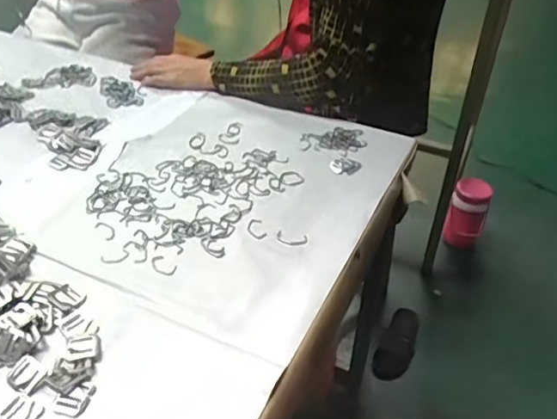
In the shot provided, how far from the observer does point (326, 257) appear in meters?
0.68

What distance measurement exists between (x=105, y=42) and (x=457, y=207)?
1.08 meters

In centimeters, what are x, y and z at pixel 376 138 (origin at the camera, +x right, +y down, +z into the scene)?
(15.0, -10.9, 85.1)

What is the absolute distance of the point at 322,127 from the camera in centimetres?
86.6

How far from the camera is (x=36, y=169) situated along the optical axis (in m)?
0.79

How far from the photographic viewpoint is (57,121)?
86.5 cm

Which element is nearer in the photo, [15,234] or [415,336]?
[15,234]

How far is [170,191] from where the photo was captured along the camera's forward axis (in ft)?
2.47

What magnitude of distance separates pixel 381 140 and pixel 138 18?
643 millimetres

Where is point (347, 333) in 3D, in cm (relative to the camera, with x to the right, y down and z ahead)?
(18.6, 33.3, 150.0)

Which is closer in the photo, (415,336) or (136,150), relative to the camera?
(136,150)

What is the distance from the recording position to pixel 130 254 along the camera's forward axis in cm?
65.9

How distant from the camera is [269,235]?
2.260ft

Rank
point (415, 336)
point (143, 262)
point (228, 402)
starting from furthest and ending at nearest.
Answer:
point (415, 336) > point (143, 262) > point (228, 402)

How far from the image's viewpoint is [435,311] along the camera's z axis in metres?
1.61

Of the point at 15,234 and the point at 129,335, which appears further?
the point at 15,234

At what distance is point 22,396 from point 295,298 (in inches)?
11.49

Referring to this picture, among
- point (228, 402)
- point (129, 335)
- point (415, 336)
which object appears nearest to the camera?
point (228, 402)

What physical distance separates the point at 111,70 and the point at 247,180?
410 mm

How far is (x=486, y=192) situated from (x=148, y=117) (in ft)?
3.88

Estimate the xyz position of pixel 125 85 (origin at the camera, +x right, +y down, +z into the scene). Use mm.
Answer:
(-262, -212, 957)

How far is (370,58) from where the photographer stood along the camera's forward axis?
800 mm

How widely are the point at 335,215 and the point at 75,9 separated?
86.8cm
